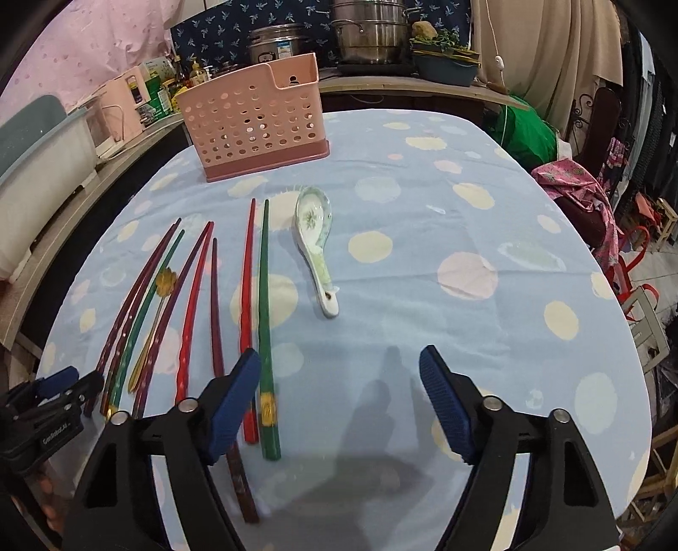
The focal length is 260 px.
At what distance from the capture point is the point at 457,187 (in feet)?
0.81

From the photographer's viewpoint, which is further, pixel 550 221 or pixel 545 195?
pixel 545 195

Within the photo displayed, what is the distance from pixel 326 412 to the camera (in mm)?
133

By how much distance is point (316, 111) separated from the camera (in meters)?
0.27

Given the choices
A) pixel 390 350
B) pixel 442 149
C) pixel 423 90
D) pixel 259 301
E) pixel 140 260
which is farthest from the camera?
pixel 423 90

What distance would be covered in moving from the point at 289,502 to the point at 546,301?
8.53 inches

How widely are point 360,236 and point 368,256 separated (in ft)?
0.07

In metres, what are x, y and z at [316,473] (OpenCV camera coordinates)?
(-0.013, 0.099, 0.112)

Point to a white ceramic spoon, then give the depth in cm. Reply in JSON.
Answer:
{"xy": [315, 237], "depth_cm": 21.5}

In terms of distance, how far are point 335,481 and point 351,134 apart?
16.58 inches

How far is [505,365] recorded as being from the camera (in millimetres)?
134

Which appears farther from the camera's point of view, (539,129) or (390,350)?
(539,129)

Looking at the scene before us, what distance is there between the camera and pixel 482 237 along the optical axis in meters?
0.20

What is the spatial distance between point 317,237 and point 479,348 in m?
0.15

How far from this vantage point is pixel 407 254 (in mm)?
195

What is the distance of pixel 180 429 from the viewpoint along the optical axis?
0.06 m

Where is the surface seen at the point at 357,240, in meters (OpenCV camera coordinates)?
(0.014, -0.036, 0.210)

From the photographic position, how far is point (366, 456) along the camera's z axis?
0.378 feet

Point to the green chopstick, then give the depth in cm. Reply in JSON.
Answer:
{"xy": [265, 321], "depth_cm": 17.0}
